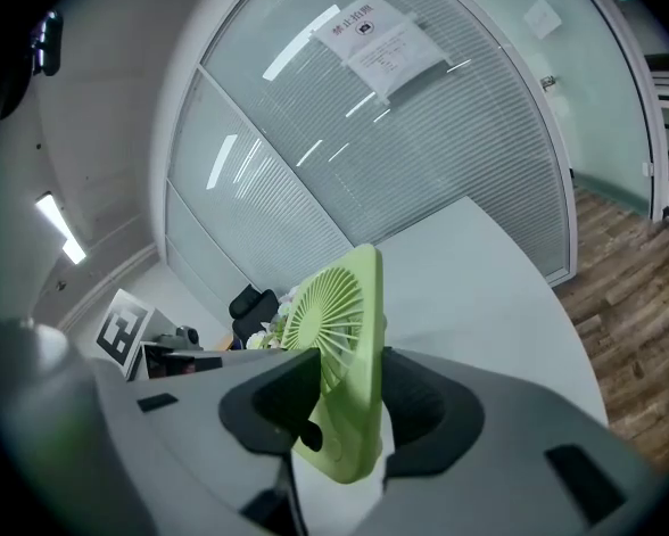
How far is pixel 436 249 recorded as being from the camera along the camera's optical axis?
45.2 centimetres

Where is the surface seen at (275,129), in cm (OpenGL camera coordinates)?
(-30.7, 69.2, -70.9)

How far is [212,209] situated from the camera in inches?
47.98

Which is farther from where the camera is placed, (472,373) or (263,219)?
(263,219)

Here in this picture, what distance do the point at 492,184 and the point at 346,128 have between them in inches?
26.06

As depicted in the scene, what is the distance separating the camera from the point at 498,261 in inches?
10.30

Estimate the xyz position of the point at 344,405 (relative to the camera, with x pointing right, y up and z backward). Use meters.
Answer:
(0.005, -0.091, -0.097)

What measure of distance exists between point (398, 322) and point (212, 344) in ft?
11.622

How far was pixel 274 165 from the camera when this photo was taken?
0.822m

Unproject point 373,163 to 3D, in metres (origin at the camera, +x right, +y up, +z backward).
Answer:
(0.164, 0.453, -0.662)

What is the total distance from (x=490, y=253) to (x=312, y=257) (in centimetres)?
93.5

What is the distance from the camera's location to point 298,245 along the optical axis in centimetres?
107.5

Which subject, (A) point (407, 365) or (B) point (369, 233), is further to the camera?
(B) point (369, 233)

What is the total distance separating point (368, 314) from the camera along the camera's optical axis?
10.9cm

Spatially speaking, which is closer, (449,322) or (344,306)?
(344,306)

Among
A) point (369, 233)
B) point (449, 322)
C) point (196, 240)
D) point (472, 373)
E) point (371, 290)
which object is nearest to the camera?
point (472, 373)

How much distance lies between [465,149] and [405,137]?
0.248 meters

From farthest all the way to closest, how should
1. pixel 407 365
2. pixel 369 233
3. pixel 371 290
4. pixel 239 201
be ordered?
pixel 239 201
pixel 369 233
pixel 371 290
pixel 407 365

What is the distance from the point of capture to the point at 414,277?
43.8 cm

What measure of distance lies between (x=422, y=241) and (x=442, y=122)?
486 millimetres

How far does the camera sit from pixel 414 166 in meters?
0.605

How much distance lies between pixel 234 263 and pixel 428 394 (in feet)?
5.685

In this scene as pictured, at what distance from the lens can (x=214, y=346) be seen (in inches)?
105.24
